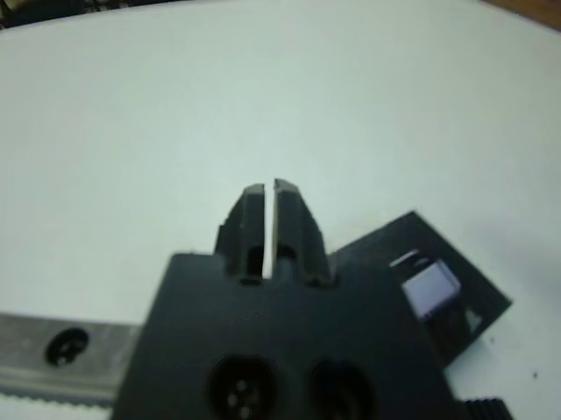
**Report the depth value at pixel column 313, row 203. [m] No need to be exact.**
0.17 m

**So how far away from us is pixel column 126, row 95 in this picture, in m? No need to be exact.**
0.26 m

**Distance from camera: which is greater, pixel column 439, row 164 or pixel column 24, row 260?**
pixel column 439, row 164

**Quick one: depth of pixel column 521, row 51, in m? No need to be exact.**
0.38 m

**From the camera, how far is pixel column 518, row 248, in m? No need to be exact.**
0.15 m

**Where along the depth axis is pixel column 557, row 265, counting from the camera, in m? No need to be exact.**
0.14 m

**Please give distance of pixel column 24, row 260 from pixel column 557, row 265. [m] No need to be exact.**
0.30 m

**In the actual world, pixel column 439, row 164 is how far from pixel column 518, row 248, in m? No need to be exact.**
0.08 m

